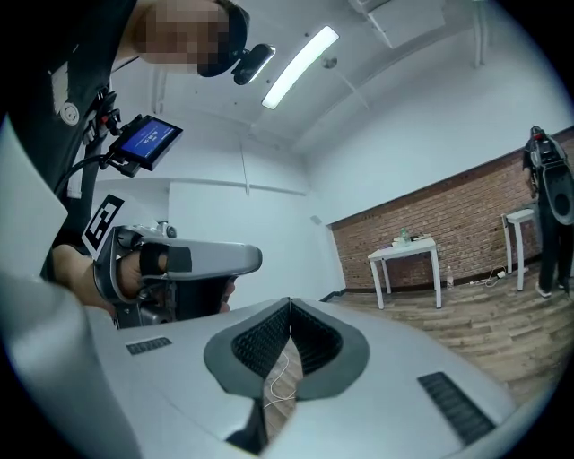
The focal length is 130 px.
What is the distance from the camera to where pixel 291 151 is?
2713mm

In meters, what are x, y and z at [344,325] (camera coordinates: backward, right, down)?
(-0.064, 0.030, 0.052)

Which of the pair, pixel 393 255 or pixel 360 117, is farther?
pixel 360 117

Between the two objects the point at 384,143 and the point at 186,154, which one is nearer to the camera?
the point at 186,154

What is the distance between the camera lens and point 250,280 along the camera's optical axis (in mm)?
1638

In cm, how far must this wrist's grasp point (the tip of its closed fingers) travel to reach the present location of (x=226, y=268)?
5.2

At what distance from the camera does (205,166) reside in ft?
5.248

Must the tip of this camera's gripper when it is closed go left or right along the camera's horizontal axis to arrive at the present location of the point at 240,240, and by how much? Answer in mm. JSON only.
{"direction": "left", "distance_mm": 629}

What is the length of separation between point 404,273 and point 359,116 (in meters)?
2.765

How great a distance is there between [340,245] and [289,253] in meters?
1.110

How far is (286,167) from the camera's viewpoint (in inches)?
99.77

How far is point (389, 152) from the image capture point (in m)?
1.596

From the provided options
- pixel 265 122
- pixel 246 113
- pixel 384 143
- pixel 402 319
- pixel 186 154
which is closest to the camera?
pixel 402 319

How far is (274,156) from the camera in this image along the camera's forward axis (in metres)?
2.421

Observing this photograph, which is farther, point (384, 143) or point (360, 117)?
point (360, 117)

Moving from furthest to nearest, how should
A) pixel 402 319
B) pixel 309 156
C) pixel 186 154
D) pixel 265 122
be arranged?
pixel 309 156
pixel 265 122
pixel 186 154
pixel 402 319

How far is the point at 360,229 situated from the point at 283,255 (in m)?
1.406

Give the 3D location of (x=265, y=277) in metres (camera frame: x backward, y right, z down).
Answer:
(-1.769, -0.325, 0.612)

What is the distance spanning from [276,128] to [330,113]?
3.349ft

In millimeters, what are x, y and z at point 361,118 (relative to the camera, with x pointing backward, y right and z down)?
(-1799, 1258, -1991)

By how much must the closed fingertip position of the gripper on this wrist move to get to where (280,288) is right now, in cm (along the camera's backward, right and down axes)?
(-174.9, -13.2, 74.8)

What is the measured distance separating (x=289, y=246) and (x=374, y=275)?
1.297 metres

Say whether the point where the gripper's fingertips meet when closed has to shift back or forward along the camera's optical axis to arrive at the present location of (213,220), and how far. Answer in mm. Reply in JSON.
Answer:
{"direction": "forward", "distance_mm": 1440}

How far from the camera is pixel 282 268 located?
1966 millimetres

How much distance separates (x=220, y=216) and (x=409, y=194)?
8.702 feet

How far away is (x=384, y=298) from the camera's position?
1729mm

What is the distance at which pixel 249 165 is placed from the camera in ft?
6.686
